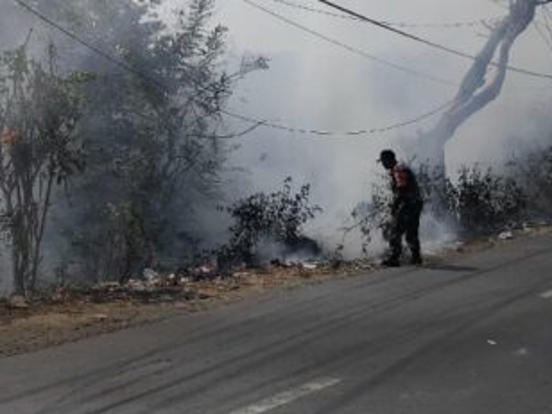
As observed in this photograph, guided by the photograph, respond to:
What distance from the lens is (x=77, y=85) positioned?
474 inches

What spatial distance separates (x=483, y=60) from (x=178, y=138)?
12.1 metres

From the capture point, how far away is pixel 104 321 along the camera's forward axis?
8.55m

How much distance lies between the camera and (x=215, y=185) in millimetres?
18956

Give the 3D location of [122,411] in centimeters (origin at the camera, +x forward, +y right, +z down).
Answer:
(552, -88, 117)

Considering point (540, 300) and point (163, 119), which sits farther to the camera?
point (163, 119)

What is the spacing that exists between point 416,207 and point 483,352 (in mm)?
6030

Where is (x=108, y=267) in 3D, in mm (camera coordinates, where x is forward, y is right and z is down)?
(15043, -2644, 958)

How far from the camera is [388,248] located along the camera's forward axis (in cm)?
1677

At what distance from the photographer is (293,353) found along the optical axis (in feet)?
23.8

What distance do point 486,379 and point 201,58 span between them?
12349mm

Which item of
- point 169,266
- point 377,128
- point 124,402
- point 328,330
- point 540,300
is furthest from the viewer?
point 377,128

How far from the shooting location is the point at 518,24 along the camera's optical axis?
2692 cm

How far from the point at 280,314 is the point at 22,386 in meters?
3.44

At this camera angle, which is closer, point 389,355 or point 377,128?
point 389,355

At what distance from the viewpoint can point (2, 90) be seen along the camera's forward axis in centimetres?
1153

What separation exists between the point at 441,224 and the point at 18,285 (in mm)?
10945

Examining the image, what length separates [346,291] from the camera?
1077 cm

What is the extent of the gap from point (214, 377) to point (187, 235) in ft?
36.6

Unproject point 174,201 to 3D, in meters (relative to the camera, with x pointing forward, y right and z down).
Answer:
(17.90, -1.90, -0.10)

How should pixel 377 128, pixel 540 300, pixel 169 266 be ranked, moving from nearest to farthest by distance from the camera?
pixel 540 300 → pixel 169 266 → pixel 377 128

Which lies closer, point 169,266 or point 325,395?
point 325,395

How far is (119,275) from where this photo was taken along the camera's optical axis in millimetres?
14259
